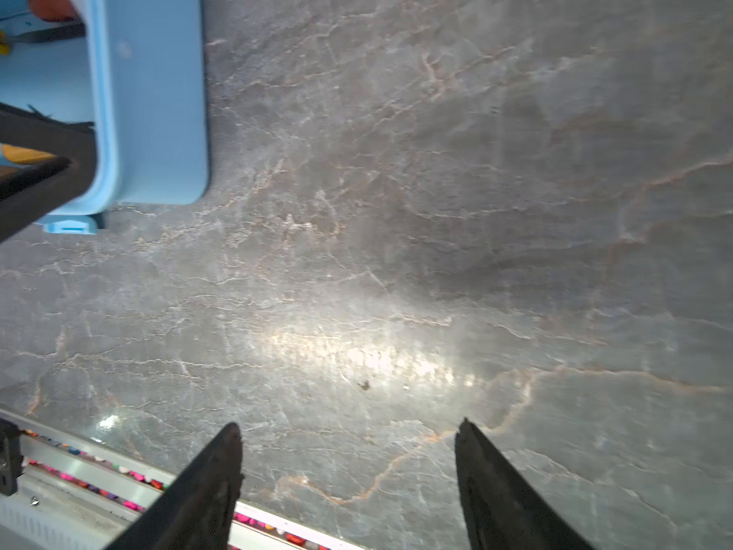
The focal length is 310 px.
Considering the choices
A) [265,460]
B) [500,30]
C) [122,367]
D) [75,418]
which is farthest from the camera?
[75,418]

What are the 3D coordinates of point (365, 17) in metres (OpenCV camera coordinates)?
(-0.001, -0.130, 0.165)

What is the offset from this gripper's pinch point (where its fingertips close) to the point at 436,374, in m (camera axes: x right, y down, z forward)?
(0.046, 0.005, 0.086)

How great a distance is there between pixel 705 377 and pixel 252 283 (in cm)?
24.1

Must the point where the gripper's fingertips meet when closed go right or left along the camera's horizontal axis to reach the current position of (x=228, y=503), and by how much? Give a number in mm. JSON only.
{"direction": "left", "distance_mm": 34}

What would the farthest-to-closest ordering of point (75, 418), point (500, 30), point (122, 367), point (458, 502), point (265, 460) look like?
point (75, 418) → point (122, 367) → point (265, 460) → point (458, 502) → point (500, 30)

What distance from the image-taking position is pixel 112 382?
245 millimetres

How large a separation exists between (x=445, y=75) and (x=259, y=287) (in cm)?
15.7

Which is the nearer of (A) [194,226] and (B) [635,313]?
(B) [635,313]

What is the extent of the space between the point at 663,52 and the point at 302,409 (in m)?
0.253

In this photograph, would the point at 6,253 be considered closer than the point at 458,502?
No

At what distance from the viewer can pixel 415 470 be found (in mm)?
193

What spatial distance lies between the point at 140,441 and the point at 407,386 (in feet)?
0.753

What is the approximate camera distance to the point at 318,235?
187 mm

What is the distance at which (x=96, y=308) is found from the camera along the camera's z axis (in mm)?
237

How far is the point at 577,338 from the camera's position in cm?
16.4

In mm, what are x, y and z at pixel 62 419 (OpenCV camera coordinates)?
(-281, 124, 267)

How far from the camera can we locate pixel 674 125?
14.5 cm

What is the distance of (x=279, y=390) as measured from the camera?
208 millimetres

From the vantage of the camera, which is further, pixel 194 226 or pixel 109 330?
pixel 109 330

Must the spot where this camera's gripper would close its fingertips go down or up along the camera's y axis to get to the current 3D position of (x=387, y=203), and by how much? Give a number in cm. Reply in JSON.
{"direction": "up", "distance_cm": 8.7}

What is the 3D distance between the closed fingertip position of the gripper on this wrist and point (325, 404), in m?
0.111

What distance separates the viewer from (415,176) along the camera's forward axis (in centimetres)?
17.1

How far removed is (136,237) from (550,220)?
27.0 cm

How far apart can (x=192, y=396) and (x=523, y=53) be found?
0.288 metres

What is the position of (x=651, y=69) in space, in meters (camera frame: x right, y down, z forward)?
(0.125, -0.085, 0.144)

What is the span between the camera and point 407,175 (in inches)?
6.75
